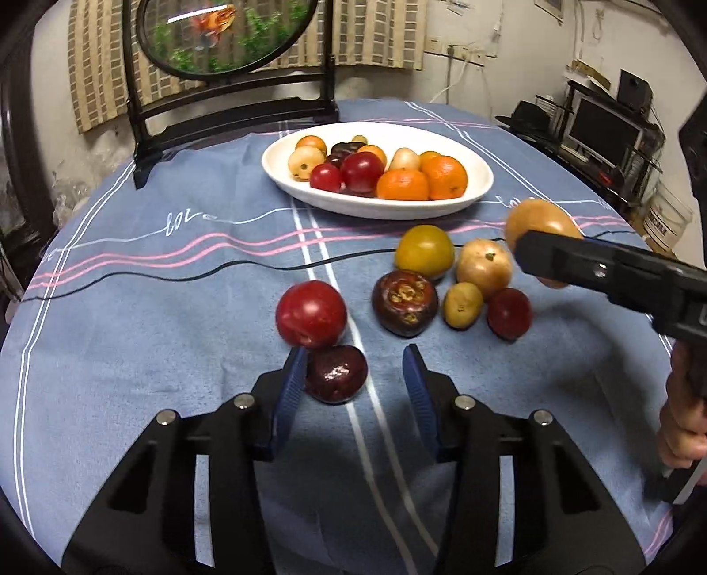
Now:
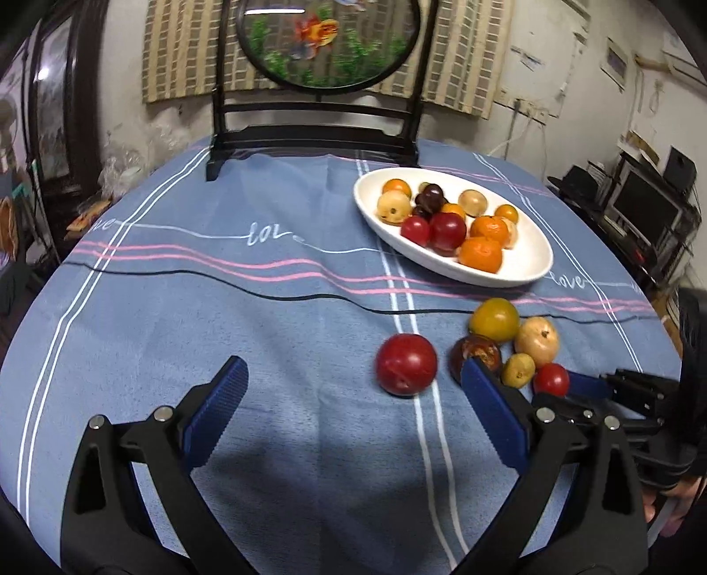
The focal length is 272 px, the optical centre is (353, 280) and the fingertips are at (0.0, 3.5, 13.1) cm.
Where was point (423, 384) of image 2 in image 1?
[327, 334]
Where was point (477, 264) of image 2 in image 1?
[395, 196]
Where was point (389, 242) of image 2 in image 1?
[299, 197]
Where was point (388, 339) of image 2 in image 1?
[285, 292]
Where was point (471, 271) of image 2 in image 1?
[388, 204]
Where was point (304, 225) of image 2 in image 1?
[219, 204]
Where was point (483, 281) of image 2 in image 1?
[406, 212]
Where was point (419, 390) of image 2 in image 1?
[323, 342]
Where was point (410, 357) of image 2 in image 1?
[307, 306]
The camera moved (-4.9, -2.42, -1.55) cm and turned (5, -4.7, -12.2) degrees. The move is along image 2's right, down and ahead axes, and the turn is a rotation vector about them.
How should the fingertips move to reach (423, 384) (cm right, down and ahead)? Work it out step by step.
Same point in image 1: (327, 334)
Lens distortion: small
With the camera's turn undone = (327, 334) rotated by (-5, 4.7, 12.2) degrees = (335, 354)
Shift in x = 335 - 423 = -88 px
Pixels from centre = 335 - 353 = -18 px
Depth = (focal length * move right - pixels from centre * move ahead) / shift = (272 * (-4.9) - (-18) * (-1.55)) / (-88) = (-1332.8 - 27.9) / (-88) = -1360.7 / (-88) = 15.5 cm
Right of the camera ~ 4.3 cm
Down from the camera ~ 6.4 cm
Offset = (right, down, depth) - fingertips = (4.3, 6.4, 15.5) - (0.0, 3.5, 13.1) = (4.3, 2.9, 2.4) cm
Would the fingertips close on that exact spot? no
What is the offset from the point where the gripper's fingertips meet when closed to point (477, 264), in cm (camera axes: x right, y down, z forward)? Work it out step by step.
Same point in image 1: (395, 196)
Lens distortion: too large to triangulate
Estimated depth ~ 23.1 cm
Right of the camera ~ 11.3 cm
Down from the camera ~ -1.5 cm
Offset = (right, down, depth) - fingertips = (11.3, -1.5, 23.1) - (0.0, 3.5, 13.1) = (11.3, -5.0, 10.0) cm
Would the fingertips close on that exact spot? no
